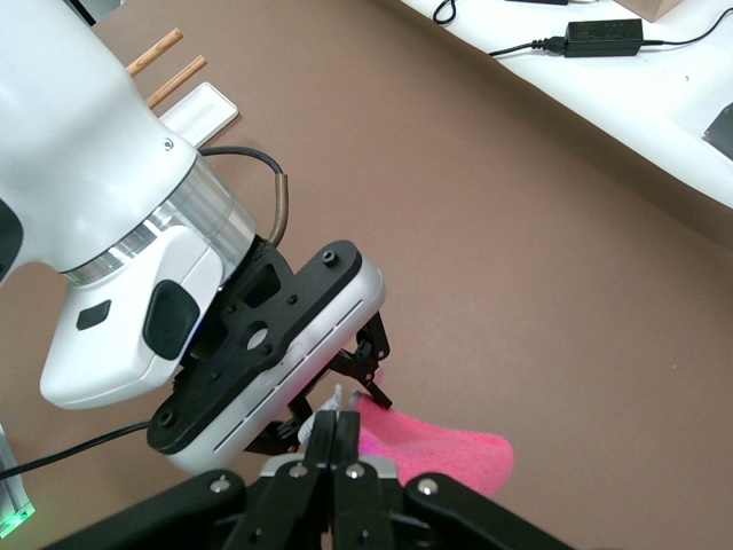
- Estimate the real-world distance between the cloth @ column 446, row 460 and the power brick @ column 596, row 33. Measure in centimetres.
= 71.3
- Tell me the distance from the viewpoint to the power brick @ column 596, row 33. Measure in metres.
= 0.682
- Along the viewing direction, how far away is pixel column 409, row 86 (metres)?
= 0.729
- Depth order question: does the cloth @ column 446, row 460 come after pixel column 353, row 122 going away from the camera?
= No
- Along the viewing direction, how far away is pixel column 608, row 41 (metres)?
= 0.675
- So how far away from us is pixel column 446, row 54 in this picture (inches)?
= 29.2
